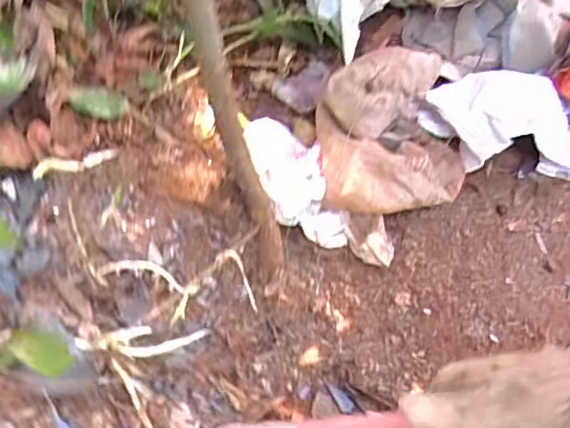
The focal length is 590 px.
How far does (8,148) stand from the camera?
1.072 m

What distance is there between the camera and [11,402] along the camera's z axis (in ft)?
3.103

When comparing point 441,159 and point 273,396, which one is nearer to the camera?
point 273,396

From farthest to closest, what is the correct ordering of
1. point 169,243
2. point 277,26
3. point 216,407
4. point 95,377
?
point 277,26
point 169,243
point 216,407
point 95,377

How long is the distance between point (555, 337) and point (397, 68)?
2.068 ft

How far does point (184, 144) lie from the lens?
124.8 centimetres

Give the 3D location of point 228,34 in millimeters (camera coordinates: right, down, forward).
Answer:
(-123, -387, 1279)

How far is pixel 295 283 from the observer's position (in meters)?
1.157

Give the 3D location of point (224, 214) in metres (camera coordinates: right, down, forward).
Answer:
(-0.124, 0.001, 1.214)

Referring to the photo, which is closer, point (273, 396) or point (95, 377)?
point (95, 377)

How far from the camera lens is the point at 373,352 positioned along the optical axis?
111.9 cm

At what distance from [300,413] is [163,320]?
0.298m

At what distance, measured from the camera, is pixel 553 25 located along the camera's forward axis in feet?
4.243

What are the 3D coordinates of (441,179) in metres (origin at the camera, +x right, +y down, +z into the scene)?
(0.325, -0.072, 1.224)

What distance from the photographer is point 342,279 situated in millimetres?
1188

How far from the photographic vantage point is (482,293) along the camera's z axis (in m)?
1.188

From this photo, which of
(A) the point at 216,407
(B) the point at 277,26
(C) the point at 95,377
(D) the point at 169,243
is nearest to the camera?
(C) the point at 95,377

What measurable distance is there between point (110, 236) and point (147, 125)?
0.859ft

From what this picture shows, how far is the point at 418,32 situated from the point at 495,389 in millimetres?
1207

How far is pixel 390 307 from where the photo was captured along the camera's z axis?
116.6 centimetres

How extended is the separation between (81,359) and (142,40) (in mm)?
638

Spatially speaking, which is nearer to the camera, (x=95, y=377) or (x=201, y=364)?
(x=95, y=377)

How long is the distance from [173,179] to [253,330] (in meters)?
0.350
